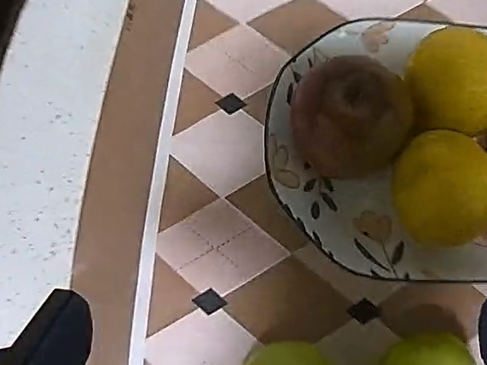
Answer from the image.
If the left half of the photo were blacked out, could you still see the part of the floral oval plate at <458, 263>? yes
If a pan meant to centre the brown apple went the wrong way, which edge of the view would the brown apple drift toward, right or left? right
